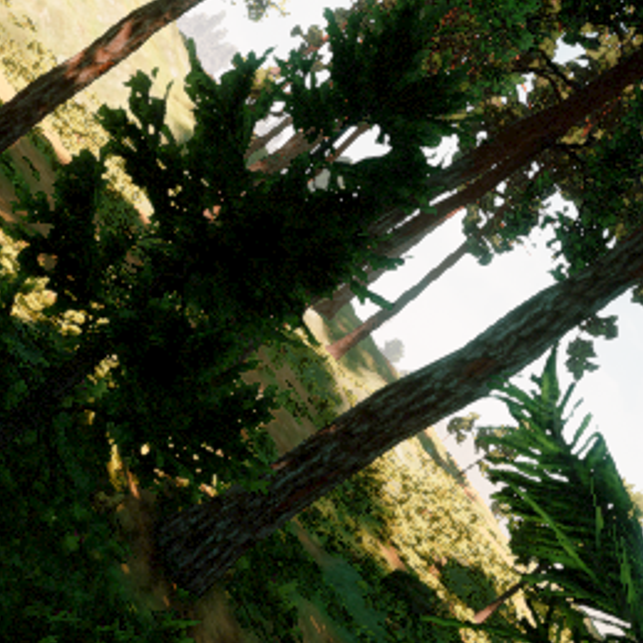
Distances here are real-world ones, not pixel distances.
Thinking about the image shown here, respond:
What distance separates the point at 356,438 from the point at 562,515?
337 inches

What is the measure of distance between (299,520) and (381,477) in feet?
36.0

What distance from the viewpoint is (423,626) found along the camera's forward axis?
18197 millimetres

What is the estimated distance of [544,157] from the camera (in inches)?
1649

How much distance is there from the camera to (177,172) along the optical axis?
6535 mm

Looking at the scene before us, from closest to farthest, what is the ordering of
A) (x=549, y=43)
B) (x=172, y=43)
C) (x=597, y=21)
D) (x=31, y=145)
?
(x=597, y=21) → (x=31, y=145) → (x=549, y=43) → (x=172, y=43)

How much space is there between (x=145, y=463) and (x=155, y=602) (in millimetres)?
4052

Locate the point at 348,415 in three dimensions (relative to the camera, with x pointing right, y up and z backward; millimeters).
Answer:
(325, -1245, -10928)

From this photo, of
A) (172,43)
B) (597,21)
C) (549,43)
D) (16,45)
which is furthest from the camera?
(172,43)

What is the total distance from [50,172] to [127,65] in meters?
20.8

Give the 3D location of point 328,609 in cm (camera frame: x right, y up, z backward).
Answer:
(7, -567, -1620)

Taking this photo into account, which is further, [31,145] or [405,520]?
[405,520]

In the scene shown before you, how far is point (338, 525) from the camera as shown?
70.3 ft

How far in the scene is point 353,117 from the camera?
623cm

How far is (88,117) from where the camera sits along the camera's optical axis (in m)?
32.0

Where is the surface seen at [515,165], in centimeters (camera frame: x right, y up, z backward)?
(502, 419, -2120)

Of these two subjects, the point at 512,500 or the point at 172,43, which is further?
the point at 172,43

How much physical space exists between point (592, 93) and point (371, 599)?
38.8 feet

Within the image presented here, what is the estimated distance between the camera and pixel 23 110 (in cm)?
1291

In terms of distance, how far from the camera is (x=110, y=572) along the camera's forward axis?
9267 mm

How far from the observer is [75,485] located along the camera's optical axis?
9.32 m

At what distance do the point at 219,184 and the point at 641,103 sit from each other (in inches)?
611
